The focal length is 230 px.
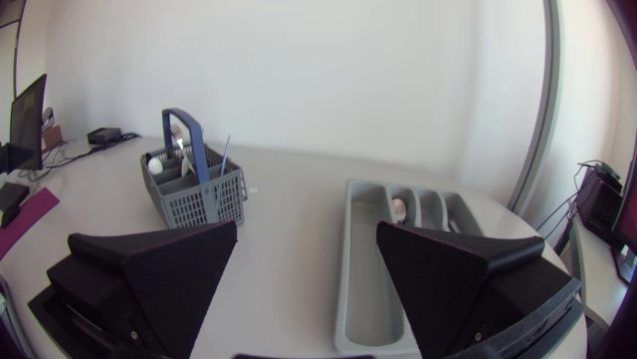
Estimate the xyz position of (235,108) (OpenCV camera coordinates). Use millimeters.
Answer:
(-262, -212, 753)

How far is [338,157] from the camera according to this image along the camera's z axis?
760mm

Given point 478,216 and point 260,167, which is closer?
point 478,216

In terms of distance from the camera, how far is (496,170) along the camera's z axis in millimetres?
664

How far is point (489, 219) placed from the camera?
1.465 feet

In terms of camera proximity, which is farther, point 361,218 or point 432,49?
point 432,49

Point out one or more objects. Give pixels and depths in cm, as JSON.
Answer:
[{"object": "basket", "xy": [199, 202], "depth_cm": 32.1}, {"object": "organizer", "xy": [363, 269], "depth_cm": 33.3}]

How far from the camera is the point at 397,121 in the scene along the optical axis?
678 millimetres

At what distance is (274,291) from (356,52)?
2.132 ft

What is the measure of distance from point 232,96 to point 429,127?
2.234 feet

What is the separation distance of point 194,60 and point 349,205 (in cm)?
74.9

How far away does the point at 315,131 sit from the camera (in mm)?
742

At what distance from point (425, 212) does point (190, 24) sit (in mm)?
978

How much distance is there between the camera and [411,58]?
58.7cm

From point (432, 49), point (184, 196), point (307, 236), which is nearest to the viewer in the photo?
point (184, 196)

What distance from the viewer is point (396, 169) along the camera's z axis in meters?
0.704

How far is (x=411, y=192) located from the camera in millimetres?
458

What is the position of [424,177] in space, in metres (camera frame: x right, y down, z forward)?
(0.367, 0.028, 0.657)
